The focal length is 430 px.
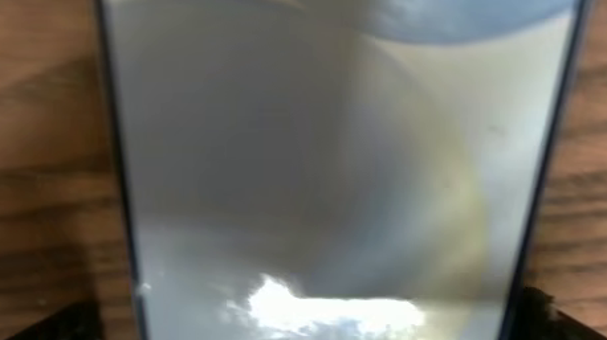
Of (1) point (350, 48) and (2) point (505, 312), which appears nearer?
(1) point (350, 48)

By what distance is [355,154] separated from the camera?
0.081 m

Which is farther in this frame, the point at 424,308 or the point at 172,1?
the point at 424,308

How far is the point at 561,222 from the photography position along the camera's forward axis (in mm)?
90

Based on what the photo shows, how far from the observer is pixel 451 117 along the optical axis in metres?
0.080

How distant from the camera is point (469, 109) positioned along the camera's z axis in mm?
79

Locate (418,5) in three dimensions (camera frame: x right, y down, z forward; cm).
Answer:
(1.9, -2.8, 7.3)

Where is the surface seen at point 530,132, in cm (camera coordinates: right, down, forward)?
(4.3, -0.7, 8.1)

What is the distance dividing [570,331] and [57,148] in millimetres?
104

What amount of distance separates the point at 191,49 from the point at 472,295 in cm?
7.6

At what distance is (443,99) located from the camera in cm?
7.8

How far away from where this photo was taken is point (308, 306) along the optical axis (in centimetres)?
9.2

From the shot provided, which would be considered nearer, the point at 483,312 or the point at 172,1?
the point at 172,1

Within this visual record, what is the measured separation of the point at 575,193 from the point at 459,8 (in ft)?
0.149

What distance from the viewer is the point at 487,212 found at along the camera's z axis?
0.087m

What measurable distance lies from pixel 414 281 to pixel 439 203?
18mm

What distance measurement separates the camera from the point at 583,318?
0.324 feet

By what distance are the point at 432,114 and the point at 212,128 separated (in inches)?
1.59

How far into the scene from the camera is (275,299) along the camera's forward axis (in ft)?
0.300

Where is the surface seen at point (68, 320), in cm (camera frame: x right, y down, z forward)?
(-4.7, 3.0, 8.4)
